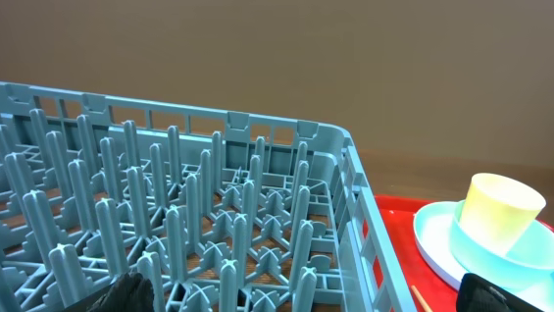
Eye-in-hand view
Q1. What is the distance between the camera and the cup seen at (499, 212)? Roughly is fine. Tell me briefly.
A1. The cup seen at (499, 212) appears at a camera distance of 0.34 meters.

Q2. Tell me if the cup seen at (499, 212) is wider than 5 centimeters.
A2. yes

